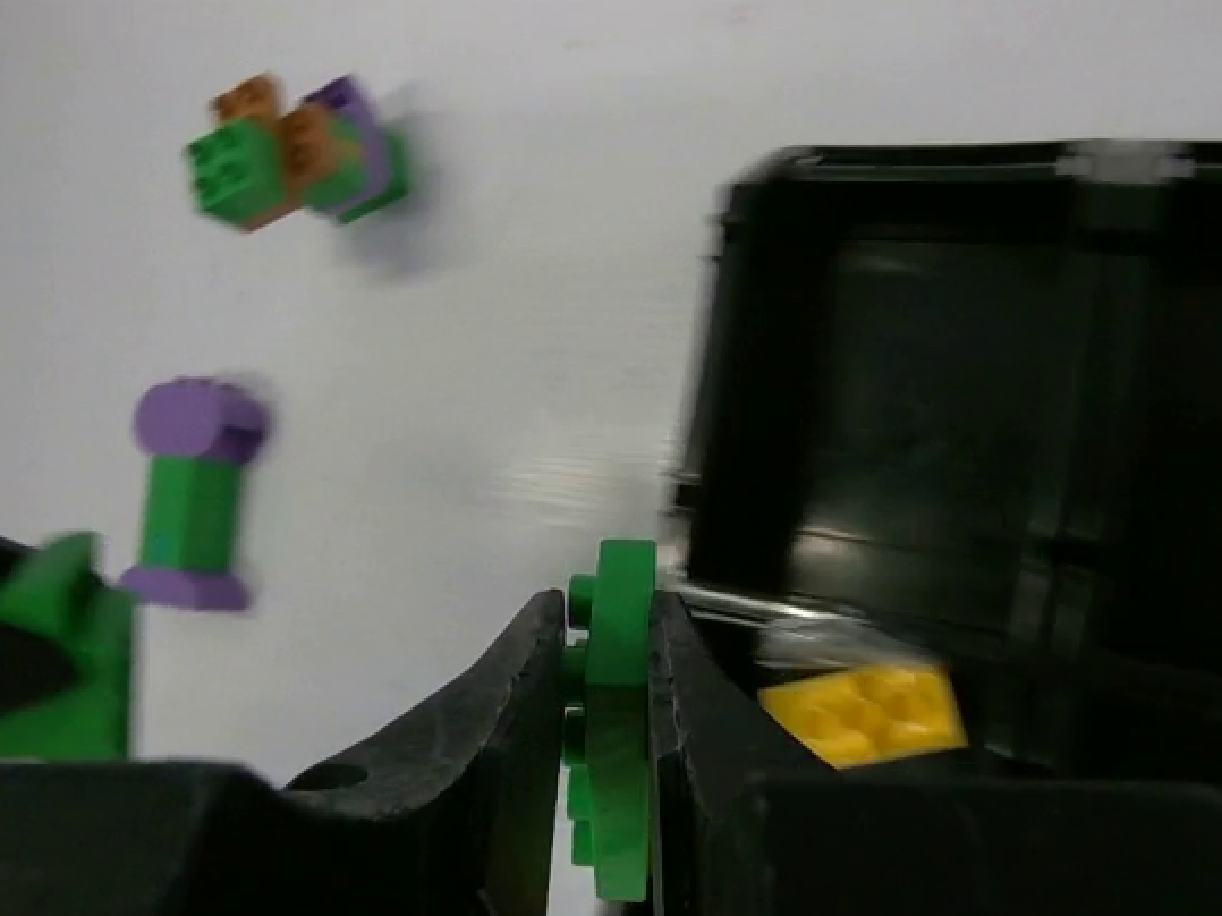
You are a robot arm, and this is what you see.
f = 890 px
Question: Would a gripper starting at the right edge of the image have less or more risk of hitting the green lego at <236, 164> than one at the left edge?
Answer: less

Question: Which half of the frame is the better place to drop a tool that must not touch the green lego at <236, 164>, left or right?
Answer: right

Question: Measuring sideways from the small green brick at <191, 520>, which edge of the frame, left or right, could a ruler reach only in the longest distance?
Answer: right

